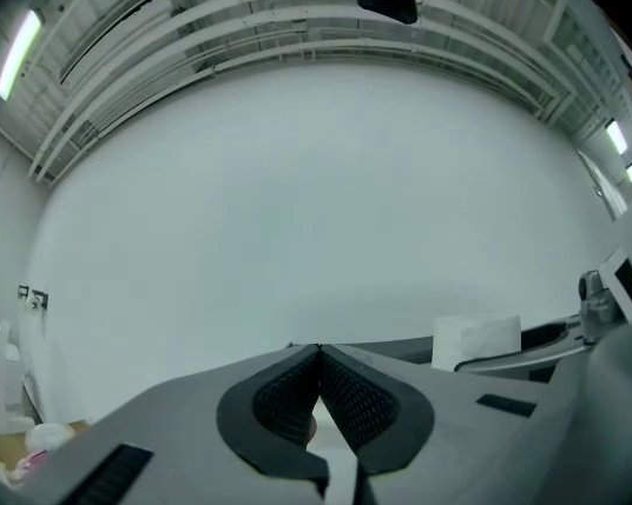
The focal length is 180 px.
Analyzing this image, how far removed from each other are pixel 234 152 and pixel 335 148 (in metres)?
0.322

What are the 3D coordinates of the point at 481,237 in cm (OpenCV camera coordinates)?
(42.1, -4.3, 35.6)

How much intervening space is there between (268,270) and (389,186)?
0.351 m

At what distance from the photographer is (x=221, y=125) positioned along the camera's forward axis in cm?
59.6

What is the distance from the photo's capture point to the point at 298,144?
495 millimetres

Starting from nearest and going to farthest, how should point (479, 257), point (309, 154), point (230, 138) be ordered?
point (479, 257) → point (309, 154) → point (230, 138)

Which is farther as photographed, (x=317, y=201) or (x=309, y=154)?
(x=309, y=154)

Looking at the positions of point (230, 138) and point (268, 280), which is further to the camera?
point (230, 138)

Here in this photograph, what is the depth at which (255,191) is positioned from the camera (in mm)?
433

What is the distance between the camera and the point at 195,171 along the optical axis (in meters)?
0.496

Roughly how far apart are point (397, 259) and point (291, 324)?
246 millimetres

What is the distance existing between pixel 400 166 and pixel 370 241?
0.261 metres

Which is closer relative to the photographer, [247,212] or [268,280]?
[268,280]

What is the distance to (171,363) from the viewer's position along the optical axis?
0.294m

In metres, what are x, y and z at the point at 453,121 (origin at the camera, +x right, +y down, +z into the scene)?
(0.586, -0.569, 0.553)

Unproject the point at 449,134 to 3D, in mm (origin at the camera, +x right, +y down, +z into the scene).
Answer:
(504, -452, 512)

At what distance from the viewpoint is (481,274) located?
0.323 metres

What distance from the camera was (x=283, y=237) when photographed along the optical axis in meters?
0.379

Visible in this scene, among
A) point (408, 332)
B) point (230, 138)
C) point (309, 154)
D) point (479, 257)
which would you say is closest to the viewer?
point (408, 332)

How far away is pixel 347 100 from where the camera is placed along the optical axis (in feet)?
1.987

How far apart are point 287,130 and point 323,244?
44.4cm

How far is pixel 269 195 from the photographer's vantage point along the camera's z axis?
1.389 ft

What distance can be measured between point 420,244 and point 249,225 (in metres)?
0.385
